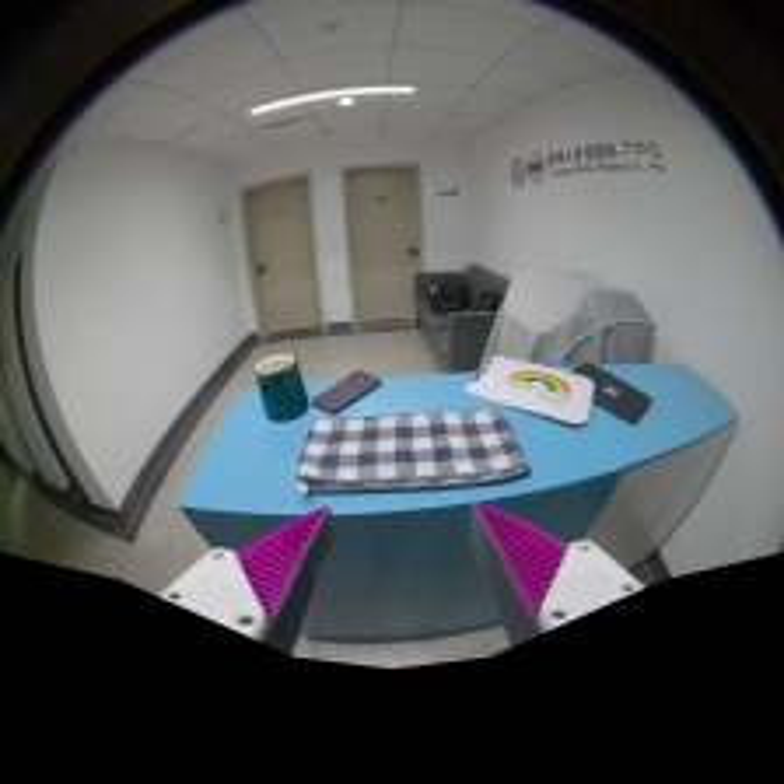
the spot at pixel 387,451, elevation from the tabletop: 0.015 m
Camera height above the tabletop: 0.367 m
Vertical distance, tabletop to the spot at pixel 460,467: 0.020 m
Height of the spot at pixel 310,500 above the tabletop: 0.000 m
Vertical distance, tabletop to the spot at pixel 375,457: 0.016 m
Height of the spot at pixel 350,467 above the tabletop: 0.017 m
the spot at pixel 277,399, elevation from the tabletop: 0.051 m
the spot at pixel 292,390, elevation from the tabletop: 0.060 m
